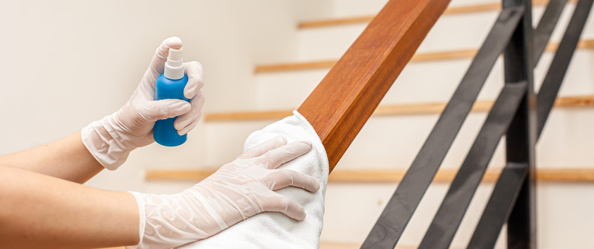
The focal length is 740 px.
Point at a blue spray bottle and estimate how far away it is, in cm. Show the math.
Position in the image: (170, 91)
Edge pixels: (167, 145), (175, 49)
Apparent size = sqrt((175 - 167)^2 + (145 - 49)^2) = 96 px
Actual size: about 11.6 cm
Depth = focal length * actual size / apparent size = 740 * 11.6 / 96 = 89.4 cm
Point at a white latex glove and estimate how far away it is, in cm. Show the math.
Position in the image: (145, 113)
Edge pixels: (94, 156), (201, 64)
Apparent size = sqrt((201 - 94)^2 + (156 - 64)^2) = 141 px
Actual size: about 19.0 cm
Depth = focal length * actual size / apparent size = 740 * 19.0 / 141 = 99.7 cm
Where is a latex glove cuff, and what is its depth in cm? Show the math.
Position in the image: (107, 143)
Edge pixels: (89, 124), (123, 161)
Apparent size = sqrt((123 - 89)^2 + (161 - 124)^2) = 50 px
Actual size: about 6.9 cm
Depth = focal length * actual size / apparent size = 740 * 6.9 / 50 = 102.1 cm
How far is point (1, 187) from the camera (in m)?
0.70
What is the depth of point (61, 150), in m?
0.99
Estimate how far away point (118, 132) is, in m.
1.02
